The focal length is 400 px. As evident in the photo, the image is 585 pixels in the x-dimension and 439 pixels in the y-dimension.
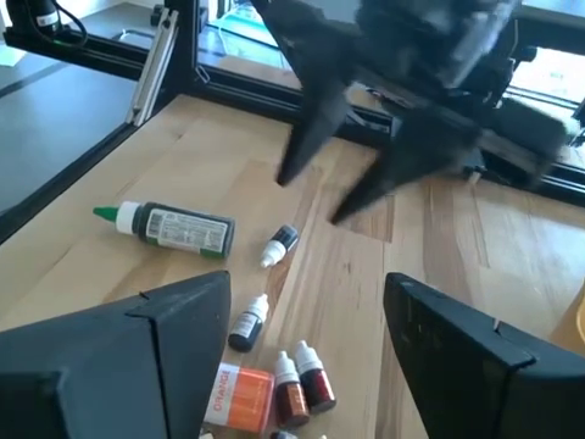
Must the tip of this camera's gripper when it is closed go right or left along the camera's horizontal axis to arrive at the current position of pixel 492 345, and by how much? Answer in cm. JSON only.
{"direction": "right", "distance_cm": 2.7}

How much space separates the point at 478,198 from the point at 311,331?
0.303m

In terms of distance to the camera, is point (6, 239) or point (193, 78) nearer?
point (6, 239)

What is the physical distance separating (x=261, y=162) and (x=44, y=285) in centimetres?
25.8

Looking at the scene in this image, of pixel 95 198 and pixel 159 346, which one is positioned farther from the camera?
pixel 95 198

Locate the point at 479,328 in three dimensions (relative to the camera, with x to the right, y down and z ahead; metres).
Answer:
(0.034, 0.020, 0.073)

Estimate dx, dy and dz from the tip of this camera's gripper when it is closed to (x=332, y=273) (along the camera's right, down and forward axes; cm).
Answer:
(2.9, 2.9, 24.3)

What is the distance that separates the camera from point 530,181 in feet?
0.664

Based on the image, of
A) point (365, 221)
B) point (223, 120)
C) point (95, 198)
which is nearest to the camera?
point (95, 198)

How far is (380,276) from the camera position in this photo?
1.189ft

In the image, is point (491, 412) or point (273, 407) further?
point (273, 407)

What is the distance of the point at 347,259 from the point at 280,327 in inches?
4.03

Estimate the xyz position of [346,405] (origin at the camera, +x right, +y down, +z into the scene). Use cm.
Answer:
(3.6, 12.5, 26.6)

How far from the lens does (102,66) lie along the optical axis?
0.566 meters

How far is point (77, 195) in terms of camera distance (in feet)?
1.193

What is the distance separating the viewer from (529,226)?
1.524 feet

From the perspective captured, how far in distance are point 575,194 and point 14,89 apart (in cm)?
263.0

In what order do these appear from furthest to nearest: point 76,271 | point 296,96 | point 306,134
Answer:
point 296,96 → point 76,271 → point 306,134

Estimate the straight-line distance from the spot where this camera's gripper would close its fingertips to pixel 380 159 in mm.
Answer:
120

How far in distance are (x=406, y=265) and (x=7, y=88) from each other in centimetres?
257.8

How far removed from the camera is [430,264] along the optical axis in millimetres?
386

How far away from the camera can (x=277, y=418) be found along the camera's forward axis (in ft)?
0.804

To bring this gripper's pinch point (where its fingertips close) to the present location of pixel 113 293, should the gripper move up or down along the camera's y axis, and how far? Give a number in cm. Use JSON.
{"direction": "down", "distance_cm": 3.8}

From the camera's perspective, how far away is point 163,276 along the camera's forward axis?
31.5cm

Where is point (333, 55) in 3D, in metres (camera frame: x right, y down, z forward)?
(0.023, -0.093, 0.225)

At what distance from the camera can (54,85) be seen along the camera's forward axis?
224.0 cm

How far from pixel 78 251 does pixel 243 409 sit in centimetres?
19.3
